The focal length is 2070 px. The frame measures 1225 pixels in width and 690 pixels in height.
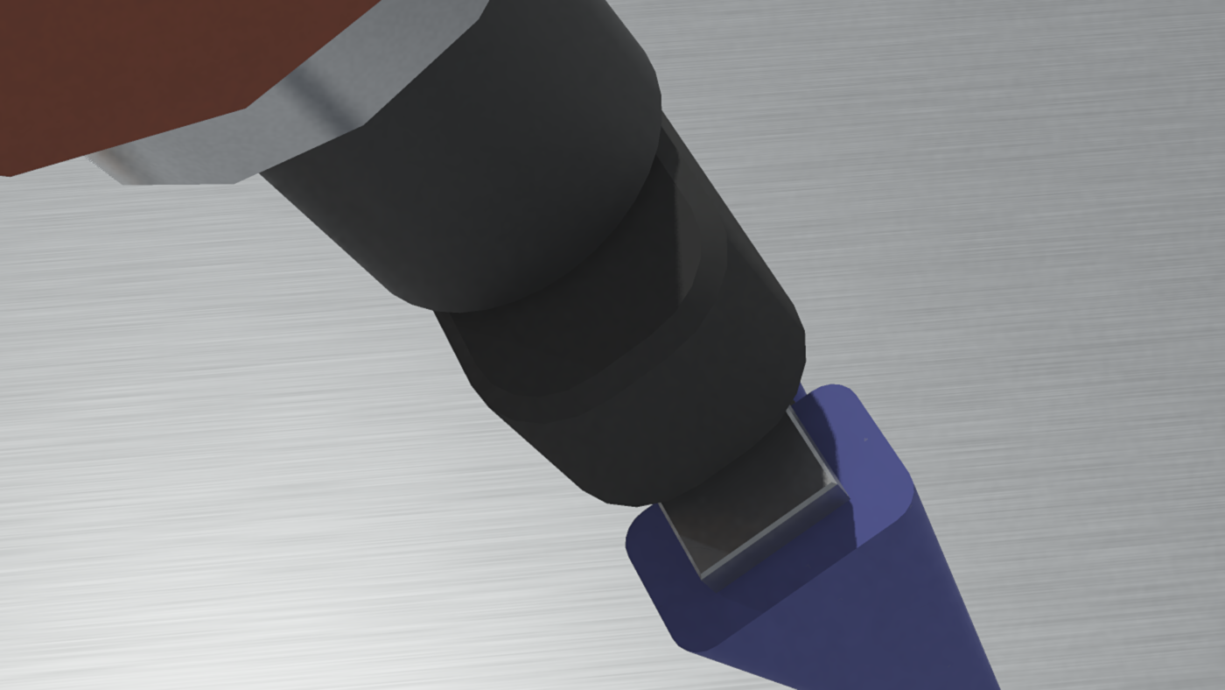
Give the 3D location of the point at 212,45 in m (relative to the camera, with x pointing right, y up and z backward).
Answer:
(-0.035, 0.026, -0.182)

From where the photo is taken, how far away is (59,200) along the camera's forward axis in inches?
40.08

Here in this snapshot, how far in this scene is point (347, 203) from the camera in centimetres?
25.5

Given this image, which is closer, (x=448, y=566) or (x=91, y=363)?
(x=448, y=566)

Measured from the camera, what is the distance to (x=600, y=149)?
0.263 meters

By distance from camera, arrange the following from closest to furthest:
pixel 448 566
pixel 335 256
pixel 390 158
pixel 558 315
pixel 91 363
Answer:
pixel 390 158, pixel 558 315, pixel 448 566, pixel 91 363, pixel 335 256

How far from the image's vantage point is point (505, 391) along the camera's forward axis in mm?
271

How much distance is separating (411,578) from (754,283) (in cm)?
53.3

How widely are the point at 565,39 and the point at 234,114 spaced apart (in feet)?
0.168

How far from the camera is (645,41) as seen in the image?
3.743 feet

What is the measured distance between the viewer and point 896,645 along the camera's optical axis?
0.317m

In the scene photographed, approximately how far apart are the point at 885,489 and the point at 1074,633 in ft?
1.648

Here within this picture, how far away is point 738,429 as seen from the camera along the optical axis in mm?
281

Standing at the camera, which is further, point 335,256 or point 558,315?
point 335,256

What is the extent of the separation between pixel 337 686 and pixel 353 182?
519 millimetres

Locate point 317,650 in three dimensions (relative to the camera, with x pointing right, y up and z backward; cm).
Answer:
(-10.8, -11.2, -76.0)

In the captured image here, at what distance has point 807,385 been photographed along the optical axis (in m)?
0.884

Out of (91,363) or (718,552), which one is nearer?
(718,552)

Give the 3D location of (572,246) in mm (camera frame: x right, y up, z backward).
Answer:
(-5, 13, -268)

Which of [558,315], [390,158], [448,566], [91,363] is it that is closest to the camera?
[390,158]

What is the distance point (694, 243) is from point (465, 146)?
0.036 m

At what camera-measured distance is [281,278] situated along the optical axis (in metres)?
0.959

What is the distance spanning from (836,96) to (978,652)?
0.771 meters
